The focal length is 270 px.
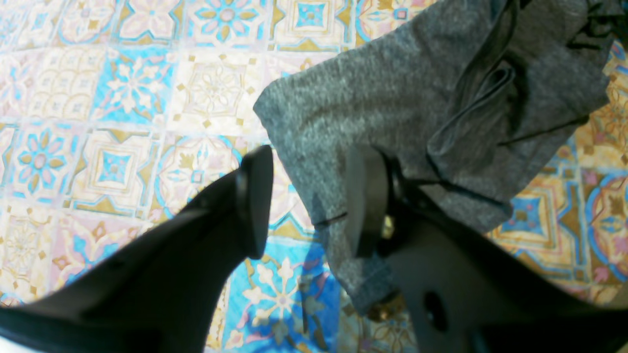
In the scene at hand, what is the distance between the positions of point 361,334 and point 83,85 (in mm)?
374

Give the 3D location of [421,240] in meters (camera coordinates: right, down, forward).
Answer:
(0.029, 0.018, 0.076)

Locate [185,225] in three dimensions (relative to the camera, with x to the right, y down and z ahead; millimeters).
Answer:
(-35, 12, 70)

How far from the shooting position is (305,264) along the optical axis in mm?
216

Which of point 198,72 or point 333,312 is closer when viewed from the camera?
point 333,312

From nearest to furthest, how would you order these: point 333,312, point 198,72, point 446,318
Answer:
point 446,318 → point 333,312 → point 198,72

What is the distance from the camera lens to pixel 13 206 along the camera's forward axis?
0.873 ft

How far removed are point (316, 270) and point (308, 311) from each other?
0.03m

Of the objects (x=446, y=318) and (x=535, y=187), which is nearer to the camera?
(x=446, y=318)

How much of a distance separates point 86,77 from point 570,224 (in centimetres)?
48.1

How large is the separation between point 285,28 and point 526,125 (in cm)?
22.7

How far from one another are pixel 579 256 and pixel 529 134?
0.340 feet

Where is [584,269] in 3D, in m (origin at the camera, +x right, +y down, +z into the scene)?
(0.197, 0.068, 0.195)

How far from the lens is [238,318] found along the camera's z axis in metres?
0.21

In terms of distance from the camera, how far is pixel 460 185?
0.18 meters

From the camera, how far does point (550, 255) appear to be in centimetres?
20.0

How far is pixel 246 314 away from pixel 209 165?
0.13 meters

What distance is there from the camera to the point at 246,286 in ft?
0.72

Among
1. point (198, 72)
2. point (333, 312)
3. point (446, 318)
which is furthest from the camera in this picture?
point (198, 72)

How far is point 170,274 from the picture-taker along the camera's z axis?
0.201 ft

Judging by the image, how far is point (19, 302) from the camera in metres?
0.24

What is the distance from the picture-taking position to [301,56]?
25.8cm

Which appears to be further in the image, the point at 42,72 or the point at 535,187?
the point at 42,72
